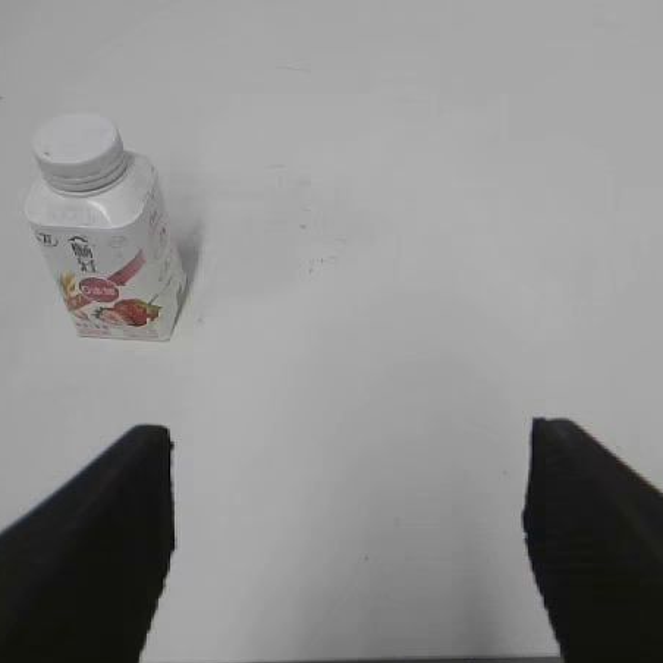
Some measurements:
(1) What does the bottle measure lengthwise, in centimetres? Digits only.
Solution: 12.6
